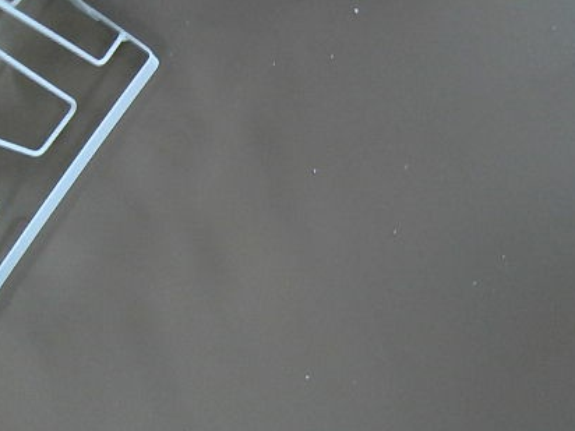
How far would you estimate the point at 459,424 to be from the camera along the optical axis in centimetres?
38.4

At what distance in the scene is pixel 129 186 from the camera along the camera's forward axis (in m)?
0.428

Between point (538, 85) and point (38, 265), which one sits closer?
point (538, 85)

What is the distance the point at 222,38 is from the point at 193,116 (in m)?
0.054

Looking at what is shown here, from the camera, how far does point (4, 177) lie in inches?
17.29

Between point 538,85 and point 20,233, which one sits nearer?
point 538,85

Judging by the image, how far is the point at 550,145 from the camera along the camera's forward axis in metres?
0.397

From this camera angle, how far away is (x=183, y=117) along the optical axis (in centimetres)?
42.9

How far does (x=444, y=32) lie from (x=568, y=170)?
11.7 cm

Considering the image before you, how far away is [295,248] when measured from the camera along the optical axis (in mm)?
410

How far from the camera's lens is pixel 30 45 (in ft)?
1.468

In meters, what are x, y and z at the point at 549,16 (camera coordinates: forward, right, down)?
(0.406, 0.165, -0.126)

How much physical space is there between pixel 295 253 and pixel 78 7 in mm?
218

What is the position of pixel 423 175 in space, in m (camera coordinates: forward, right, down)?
(0.405, 0.085, -0.025)

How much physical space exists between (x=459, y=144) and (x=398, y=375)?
14.9 centimetres

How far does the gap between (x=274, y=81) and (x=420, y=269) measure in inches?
6.01

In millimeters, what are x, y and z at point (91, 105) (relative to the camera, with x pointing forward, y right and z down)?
(437, -128, -72)

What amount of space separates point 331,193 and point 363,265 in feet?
0.165

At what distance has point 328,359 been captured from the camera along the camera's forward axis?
39.9 cm

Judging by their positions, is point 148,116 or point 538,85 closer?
point 538,85

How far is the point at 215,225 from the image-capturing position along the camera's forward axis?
0.418m
